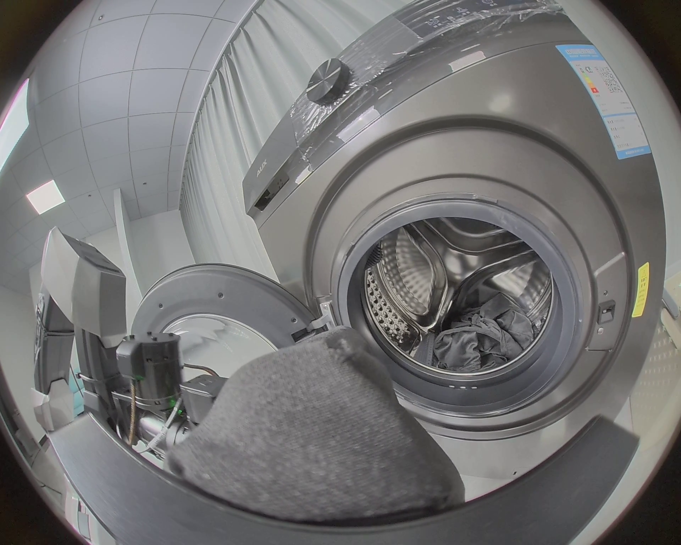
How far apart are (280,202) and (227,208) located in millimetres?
1634

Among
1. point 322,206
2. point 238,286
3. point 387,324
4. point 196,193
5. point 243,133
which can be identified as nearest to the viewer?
point 322,206

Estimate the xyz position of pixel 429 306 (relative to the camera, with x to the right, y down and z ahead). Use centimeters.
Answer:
(26.3, 10.3, 50.5)

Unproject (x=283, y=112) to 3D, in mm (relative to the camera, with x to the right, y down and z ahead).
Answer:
(-314, -890, 800)

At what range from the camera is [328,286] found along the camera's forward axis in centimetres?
30.6

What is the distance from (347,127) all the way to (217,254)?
2.466 metres

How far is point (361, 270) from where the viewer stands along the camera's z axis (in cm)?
28.2

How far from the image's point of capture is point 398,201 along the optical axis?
184 mm

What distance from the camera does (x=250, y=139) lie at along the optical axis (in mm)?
1032

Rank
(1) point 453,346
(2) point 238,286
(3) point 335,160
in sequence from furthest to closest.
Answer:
(1) point 453,346 → (2) point 238,286 → (3) point 335,160

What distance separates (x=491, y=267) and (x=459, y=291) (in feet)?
0.336

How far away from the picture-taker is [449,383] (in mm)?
279

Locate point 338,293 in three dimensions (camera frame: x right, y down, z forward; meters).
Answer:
(-0.002, 0.034, 0.283)

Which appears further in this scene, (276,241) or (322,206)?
(276,241)

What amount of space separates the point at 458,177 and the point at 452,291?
0.378 meters

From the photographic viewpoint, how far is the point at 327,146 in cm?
19.4

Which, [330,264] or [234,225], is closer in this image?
[330,264]

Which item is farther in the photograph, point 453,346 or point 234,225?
point 234,225

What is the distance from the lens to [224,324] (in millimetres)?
273

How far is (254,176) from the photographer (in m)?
0.316

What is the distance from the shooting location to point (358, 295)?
31.5 cm

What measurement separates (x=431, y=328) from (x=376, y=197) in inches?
18.72

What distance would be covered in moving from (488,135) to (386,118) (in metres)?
0.096
